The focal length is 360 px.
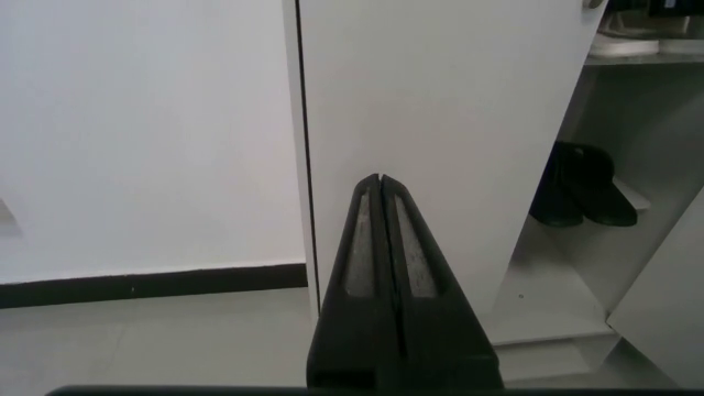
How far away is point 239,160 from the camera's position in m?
0.588

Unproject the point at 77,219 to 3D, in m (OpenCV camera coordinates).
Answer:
(-0.481, 0.028, 0.622)

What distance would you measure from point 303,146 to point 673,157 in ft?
1.572

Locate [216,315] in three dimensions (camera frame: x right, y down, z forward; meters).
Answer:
(-0.270, 0.221, 0.709)

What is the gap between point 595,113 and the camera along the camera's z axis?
1.905 ft

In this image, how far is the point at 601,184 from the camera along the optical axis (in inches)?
19.40

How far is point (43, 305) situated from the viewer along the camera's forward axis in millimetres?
714

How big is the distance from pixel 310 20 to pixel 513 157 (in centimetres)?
21.5

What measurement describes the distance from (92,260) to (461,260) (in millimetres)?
674

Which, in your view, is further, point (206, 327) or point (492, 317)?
point (206, 327)

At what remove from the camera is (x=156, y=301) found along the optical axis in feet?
2.399

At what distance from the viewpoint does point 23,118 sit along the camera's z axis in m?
0.517

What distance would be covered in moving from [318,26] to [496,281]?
0.354m

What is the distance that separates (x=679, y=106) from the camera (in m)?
0.447

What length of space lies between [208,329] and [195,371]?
0.260ft

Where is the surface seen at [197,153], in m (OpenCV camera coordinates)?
(-0.248, -0.080, 0.574)

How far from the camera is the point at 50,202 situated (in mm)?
599

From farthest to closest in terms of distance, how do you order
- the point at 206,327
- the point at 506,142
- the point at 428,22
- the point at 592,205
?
the point at 206,327
the point at 592,205
the point at 506,142
the point at 428,22

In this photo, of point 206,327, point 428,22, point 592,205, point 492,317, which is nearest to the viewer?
point 428,22

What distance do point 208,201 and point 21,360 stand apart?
44.8 cm

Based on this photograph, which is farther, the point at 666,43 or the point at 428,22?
the point at 666,43

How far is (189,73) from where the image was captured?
50.4 centimetres
